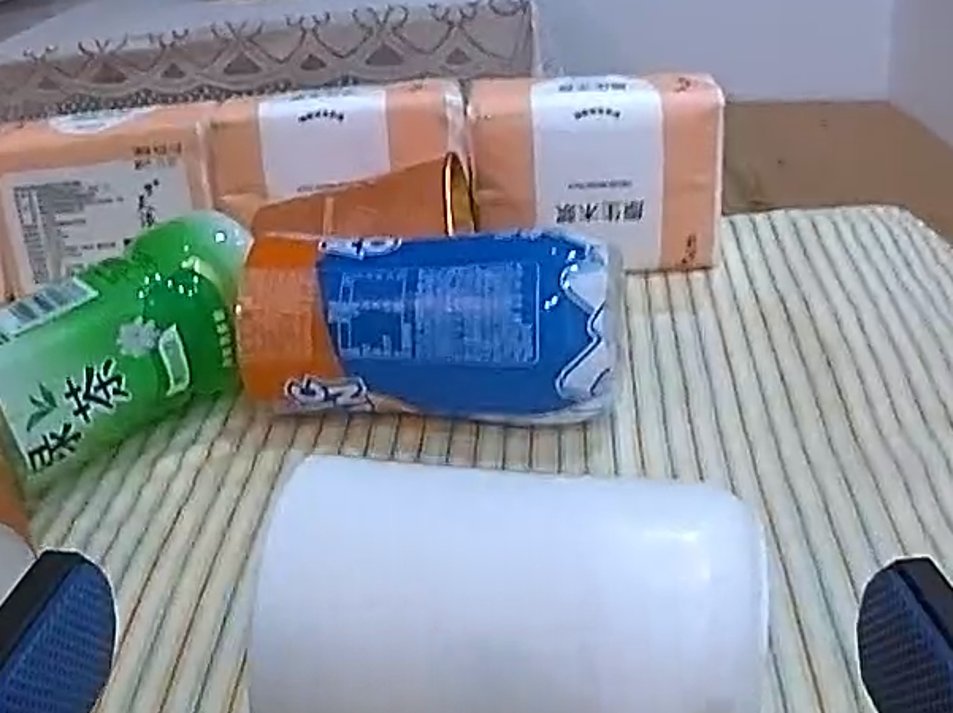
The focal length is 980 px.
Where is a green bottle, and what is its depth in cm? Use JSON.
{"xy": [102, 352], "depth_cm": 31.1}
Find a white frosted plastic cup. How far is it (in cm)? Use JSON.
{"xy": [517, 639], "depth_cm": 16.5}
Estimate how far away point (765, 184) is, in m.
1.421
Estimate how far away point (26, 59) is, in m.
1.079
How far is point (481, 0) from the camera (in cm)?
106.6
